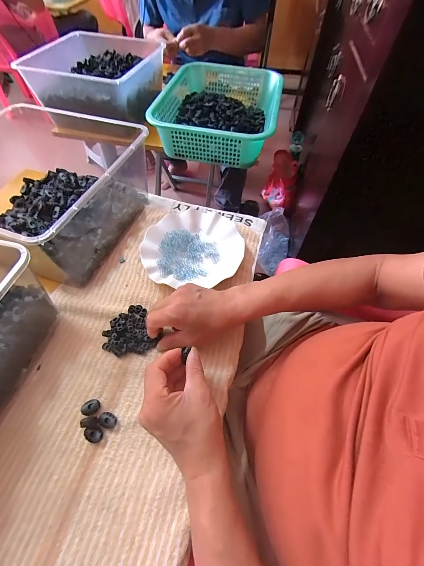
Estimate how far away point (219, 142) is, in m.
0.651
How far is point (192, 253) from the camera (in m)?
0.461
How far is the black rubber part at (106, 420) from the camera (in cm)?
32.3
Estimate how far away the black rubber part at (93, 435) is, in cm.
31.6
